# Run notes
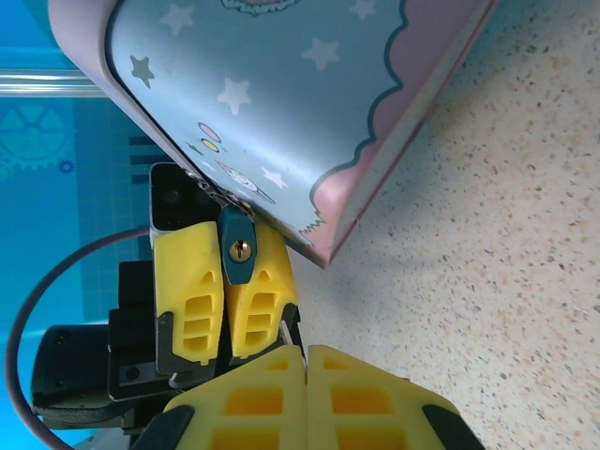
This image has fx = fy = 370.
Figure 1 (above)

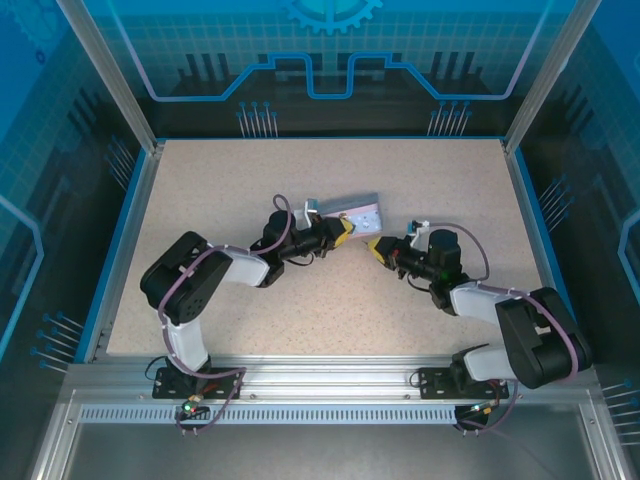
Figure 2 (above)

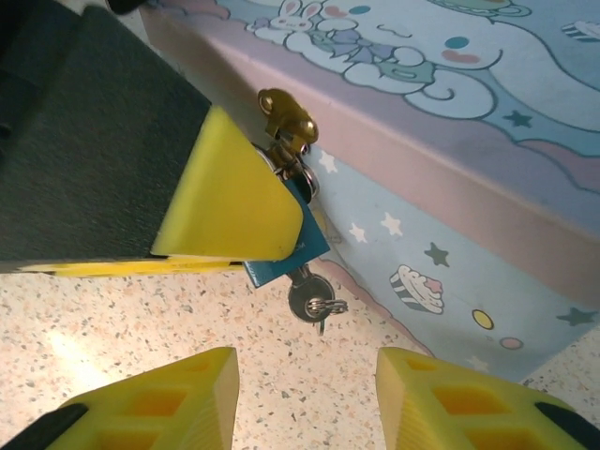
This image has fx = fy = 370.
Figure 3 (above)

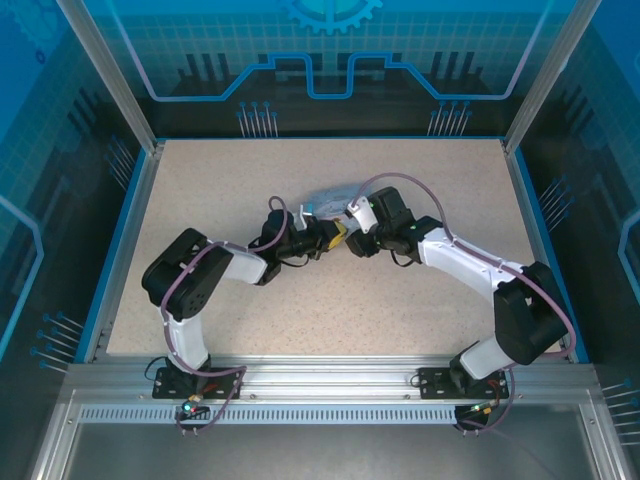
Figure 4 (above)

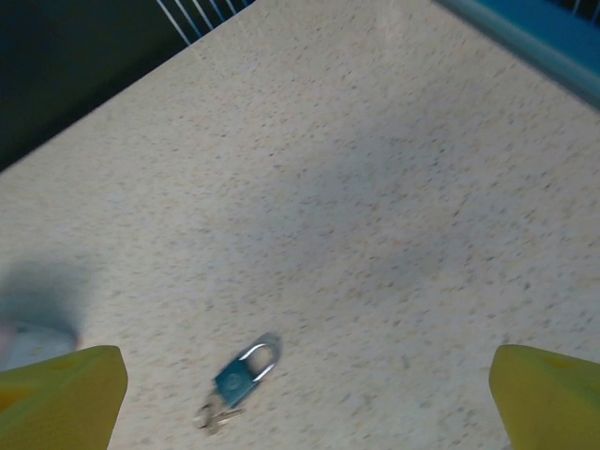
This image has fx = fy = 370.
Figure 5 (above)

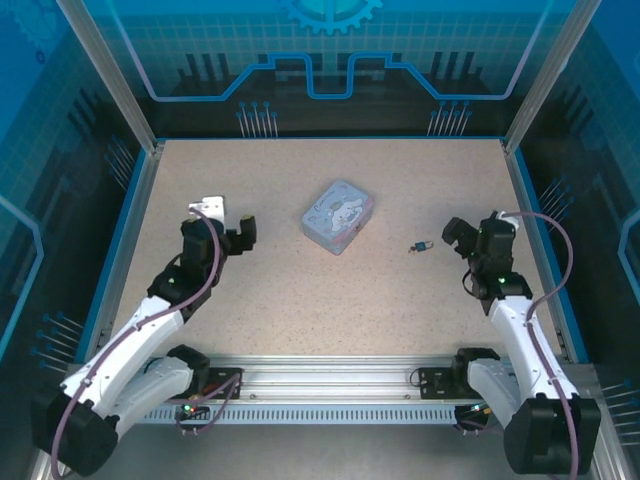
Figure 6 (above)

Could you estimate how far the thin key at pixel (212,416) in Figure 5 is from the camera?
Roughly 251 millimeters from the viewpoint.
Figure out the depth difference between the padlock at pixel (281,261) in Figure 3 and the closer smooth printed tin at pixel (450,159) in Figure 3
Roughly 30 millimeters.
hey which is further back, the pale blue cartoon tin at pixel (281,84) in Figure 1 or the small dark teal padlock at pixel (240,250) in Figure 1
The small dark teal padlock.
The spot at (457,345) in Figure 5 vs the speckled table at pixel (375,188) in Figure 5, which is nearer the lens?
The spot at (457,345) in Figure 5 is the nearer one.
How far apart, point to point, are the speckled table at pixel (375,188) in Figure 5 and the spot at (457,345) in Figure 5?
126 millimeters
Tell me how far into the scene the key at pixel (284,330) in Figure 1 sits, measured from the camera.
Looks like 172 millimeters.
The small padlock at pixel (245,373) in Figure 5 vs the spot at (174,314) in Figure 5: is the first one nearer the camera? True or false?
True
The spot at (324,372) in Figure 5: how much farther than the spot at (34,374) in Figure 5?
The spot at (324,372) in Figure 5 is farther by 163 millimeters.
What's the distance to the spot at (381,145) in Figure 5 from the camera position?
I'd say 301 millimeters.
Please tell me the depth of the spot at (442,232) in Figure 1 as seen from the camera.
Somewhere near 236 millimeters.
